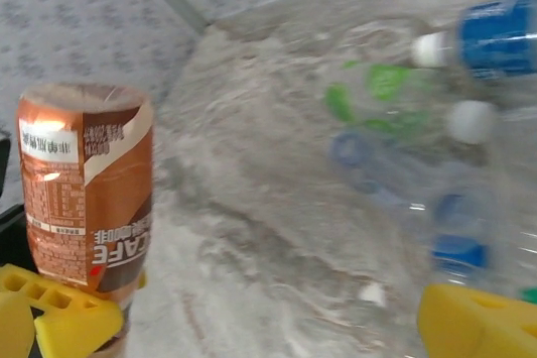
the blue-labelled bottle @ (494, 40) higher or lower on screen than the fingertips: higher
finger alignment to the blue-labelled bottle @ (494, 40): 0.205 m right and 0.027 m up
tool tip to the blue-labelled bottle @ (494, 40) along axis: 0.232 m
